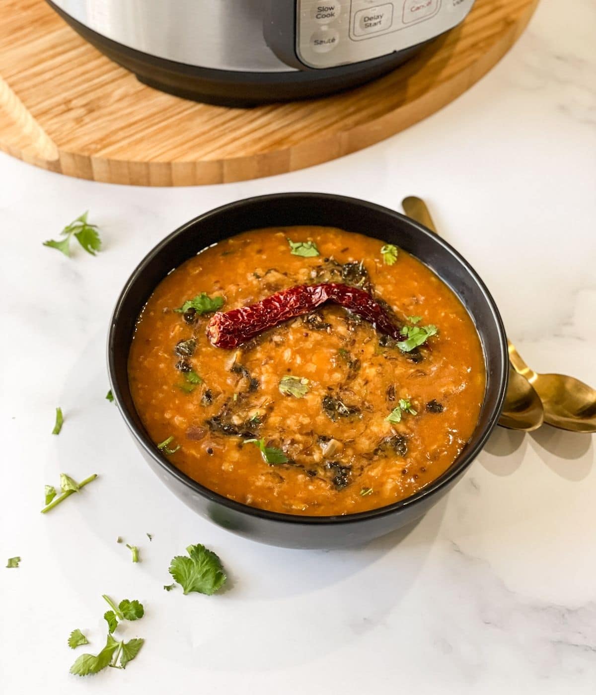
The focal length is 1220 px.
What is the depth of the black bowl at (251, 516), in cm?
46.7
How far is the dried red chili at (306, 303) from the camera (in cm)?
47.6
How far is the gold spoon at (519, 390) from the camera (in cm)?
49.4
